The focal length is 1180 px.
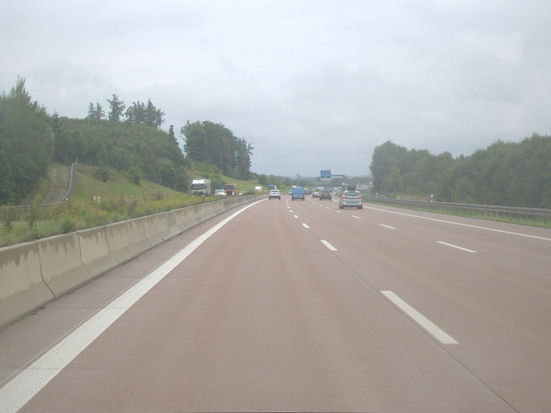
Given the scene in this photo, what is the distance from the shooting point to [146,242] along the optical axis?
27079 mm

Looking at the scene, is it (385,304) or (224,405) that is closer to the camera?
(224,405)

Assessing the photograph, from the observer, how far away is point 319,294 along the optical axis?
17.1 m

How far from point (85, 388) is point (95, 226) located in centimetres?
1173

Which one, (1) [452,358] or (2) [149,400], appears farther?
(1) [452,358]

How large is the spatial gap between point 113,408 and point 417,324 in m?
5.98

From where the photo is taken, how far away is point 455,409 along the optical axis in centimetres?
826

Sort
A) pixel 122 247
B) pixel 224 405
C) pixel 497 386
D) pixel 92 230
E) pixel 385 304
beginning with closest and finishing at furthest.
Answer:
pixel 224 405 → pixel 497 386 → pixel 385 304 → pixel 92 230 → pixel 122 247

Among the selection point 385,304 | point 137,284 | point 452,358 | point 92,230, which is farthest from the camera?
point 92,230

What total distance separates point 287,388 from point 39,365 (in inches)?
91.7

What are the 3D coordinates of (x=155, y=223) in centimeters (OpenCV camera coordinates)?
(-305, 43, 2996)

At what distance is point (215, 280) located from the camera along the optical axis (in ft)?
64.0

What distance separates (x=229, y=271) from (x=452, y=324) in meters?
8.93

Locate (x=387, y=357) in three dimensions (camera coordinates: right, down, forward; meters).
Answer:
(1.02, 1.37, 10.76)

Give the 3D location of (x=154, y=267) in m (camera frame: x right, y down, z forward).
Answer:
(-2.31, 1.16, 22.54)

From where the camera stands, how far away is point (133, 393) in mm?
8853

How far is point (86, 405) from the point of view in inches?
326

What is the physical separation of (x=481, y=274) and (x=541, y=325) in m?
7.96

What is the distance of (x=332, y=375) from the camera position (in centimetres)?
970

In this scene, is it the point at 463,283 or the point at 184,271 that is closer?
the point at 463,283

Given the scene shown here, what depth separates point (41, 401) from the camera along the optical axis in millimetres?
8438

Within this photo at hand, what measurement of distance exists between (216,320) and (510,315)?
12.1ft

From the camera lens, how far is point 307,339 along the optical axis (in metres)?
12.1
